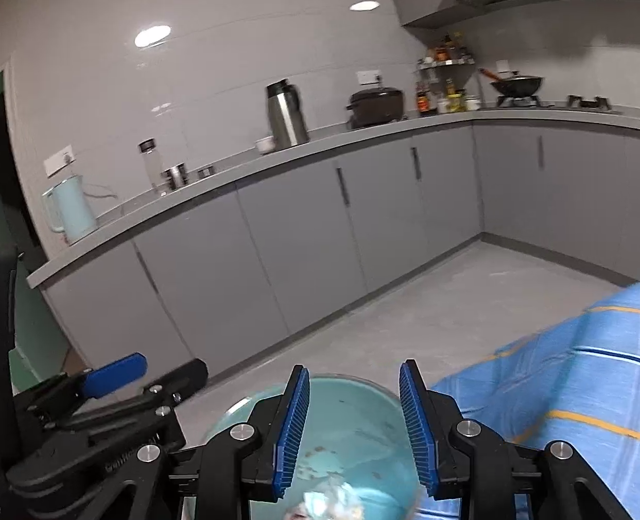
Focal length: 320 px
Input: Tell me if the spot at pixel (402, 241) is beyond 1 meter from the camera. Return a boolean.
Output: true
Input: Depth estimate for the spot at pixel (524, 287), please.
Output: 1.25 meters
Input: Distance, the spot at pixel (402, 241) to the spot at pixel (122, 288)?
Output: 1.20 meters
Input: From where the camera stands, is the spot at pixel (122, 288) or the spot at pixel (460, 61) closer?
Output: the spot at pixel (122, 288)
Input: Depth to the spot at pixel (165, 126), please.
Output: 1.36 meters
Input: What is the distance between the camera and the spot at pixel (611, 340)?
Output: 0.20 meters
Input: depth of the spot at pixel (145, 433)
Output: 0.10 meters
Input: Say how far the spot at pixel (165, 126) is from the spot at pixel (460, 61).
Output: 1.83 meters
